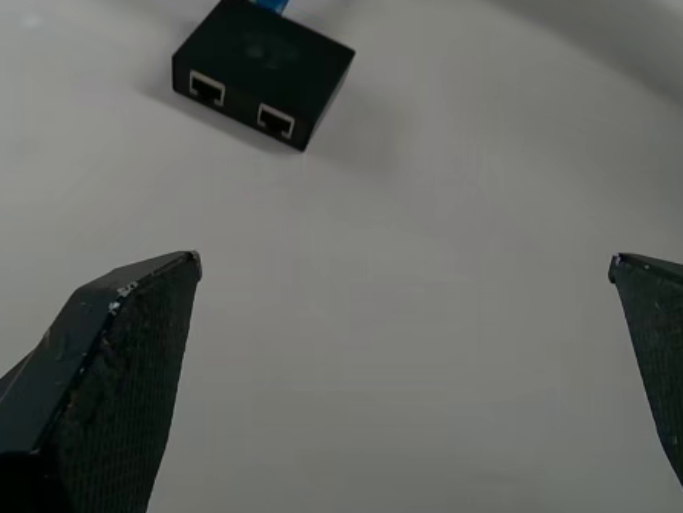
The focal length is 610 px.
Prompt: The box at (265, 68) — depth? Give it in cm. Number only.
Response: 20

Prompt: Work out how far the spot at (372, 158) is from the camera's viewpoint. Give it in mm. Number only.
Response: 208

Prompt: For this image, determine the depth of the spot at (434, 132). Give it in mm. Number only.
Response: 221

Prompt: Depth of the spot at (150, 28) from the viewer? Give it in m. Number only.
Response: 0.21

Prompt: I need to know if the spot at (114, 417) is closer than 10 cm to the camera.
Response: yes

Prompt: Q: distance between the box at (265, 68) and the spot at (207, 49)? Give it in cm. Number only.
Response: 2

